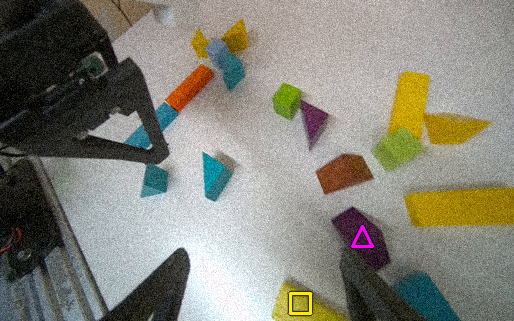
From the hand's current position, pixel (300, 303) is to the right.
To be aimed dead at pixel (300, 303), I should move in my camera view down.
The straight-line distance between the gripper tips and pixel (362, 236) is 120 mm.
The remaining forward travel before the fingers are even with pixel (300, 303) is 31 mm.
